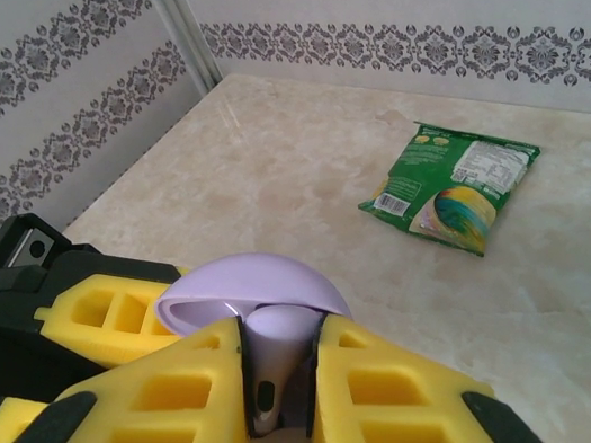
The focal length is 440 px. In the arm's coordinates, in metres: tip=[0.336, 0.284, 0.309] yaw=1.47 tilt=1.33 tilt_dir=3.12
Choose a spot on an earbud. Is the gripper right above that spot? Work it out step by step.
Earbud: at (279, 330)
Spot straight below the gripper: (281, 344)
Error right in the picture ~ 0.003 m
Error up in the picture ~ -0.004 m
Picture right, in the arm's axes = (cos(yaw), sin(yaw)) = (cos(1.47), sin(1.47)) = (0.101, 0.995)
Picture up, in the arm's axes = (-sin(yaw), cos(yaw)) = (-0.995, 0.101)
Move = error right * picture right + error up * picture up = 0.003 * (0.101, 0.995) + (-0.004) * (-0.995, 0.101) = (0.004, 0.003) m
Target = tip + move = (0.336, 0.284) + (0.004, 0.003) = (0.340, 0.287) m
Length of the move = sqrt(0.004**2 + 0.003**2) = 0.005 m
Lined up (within 0.02 m)? 0.005 < 0.02, so yes
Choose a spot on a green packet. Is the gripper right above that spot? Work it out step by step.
Green packet: at (447, 188)
Spot straight below the gripper: (281, 344)
Error right in the picture ~ 0.094 m
Error up in the picture ~ 0.285 m
Picture right, in the arm's axes = (cos(yaw), sin(yaw)) = (cos(1.47), sin(1.47)) = (0.101, 0.995)
Picture up, in the arm's axes = (-sin(yaw), cos(yaw)) = (-0.995, 0.101)
Move = error right * picture right + error up * picture up = 0.094 * (0.101, 0.995) + 0.285 * (-0.995, 0.101) = (-0.274, 0.122) m
Target = tip + move = (0.336, 0.284) + (-0.274, 0.122) = (0.062, 0.406) m
Length of the move = sqrt((-0.274)**2 + 0.122**2) = 0.300 m
Lined up (within 0.02 m)? 0.300 >= 0.02, so no
